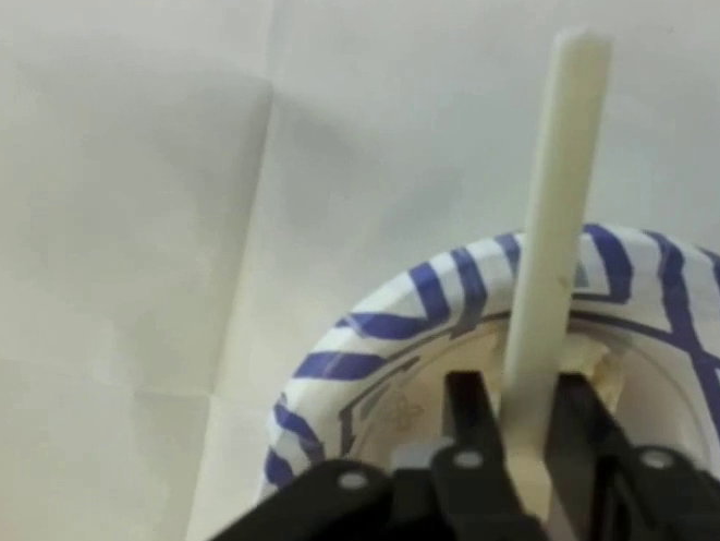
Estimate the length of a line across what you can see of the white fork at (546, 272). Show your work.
True size: about 1.1 cm
Edges: (518, 268), (574, 276)
Size in the image = sqrt((574 - 518)^2 + (276 - 268)^2) = 57 px
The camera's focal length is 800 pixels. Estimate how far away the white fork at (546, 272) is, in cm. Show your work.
Depth = focal length * true size / size in the image = 800 * 1.1 / 57 = 15.4 cm
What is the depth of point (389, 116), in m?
0.195
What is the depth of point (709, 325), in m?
0.186
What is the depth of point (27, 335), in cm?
19.2
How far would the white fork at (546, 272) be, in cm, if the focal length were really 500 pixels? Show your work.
Depth = focal length * true size / size in the image = 500 * 1.1 / 57 = 9.6 cm
